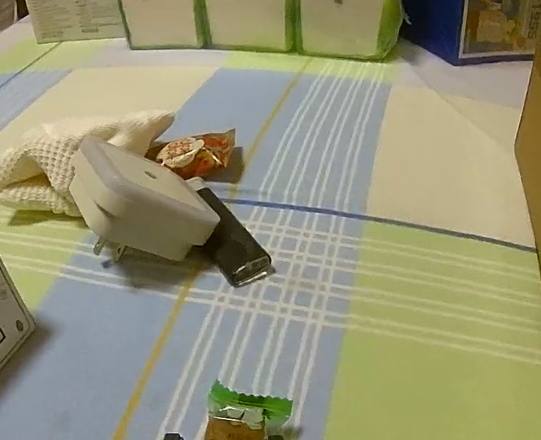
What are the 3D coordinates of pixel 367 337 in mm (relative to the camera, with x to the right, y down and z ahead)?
(42, 49, 207)

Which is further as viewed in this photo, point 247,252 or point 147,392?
point 247,252

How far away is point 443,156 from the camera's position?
31.3 centimetres

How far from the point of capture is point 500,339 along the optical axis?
20.5 centimetres

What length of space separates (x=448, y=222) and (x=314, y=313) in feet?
0.329

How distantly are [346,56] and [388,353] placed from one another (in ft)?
1.007

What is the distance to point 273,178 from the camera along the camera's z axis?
0.295 metres

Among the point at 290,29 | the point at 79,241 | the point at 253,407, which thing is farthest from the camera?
the point at 290,29

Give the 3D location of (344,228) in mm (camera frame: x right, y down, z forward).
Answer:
(38, 4, 261)

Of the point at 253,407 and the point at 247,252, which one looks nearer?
the point at 253,407

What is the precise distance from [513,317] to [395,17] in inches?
11.42

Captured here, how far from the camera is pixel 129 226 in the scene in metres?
0.211

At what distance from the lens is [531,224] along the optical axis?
0.868 ft

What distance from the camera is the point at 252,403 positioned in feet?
0.479

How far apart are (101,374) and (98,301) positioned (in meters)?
0.043

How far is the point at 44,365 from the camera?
0.196 metres

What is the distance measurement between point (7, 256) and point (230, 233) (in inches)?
5.02

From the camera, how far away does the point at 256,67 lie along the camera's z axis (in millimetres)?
417

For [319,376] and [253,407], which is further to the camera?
[319,376]

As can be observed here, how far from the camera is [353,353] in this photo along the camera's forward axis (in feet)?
0.659

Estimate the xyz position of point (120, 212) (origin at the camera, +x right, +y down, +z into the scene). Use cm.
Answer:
(-6.2, -0.4, 20.5)

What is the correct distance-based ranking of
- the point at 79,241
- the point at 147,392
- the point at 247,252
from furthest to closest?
the point at 79,241
the point at 247,252
the point at 147,392

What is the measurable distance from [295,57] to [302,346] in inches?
12.01
